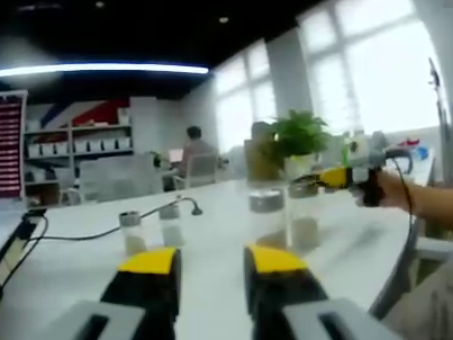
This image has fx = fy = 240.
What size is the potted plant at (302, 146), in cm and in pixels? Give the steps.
Physical size ≈ 30.0 cm
Edge pixels: (279, 119), (316, 162)
Size in the image = √((316 - 279)² + (162 - 119)²) = 57 px
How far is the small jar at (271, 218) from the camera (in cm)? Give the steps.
Physical size ≈ 5.2 cm
Edge pixels: (251, 220), (285, 217)
Size in the image = √((285 - 251)² + (220 - 217)²) = 34 px
Distance from the camera = focal length · physical size / size in the image = 240 · 5.2 / 34 = 36.7 cm
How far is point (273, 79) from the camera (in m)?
3.400
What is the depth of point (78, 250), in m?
0.438
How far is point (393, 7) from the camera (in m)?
1.645
